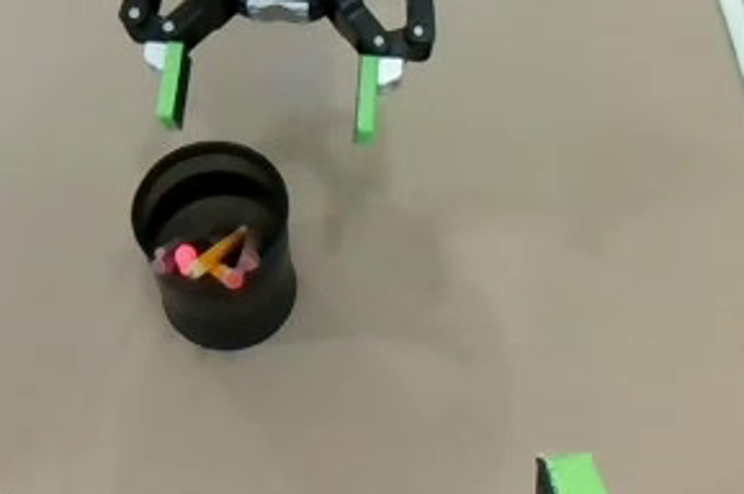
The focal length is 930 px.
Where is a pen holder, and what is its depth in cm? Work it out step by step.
Location: (202, 194)
Opposite edges: (203, 142), (222, 347)
Size in the image = sqrt((222 - 203)^2 + (347 - 142)^2) = 206 px
Real size: about 11.9 cm
Distance = focal length * real size / size in the image = 930 * 11.9 / 206 = 53.7 cm
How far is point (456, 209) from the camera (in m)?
0.582
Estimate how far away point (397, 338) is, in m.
0.546
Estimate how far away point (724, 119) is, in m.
0.600
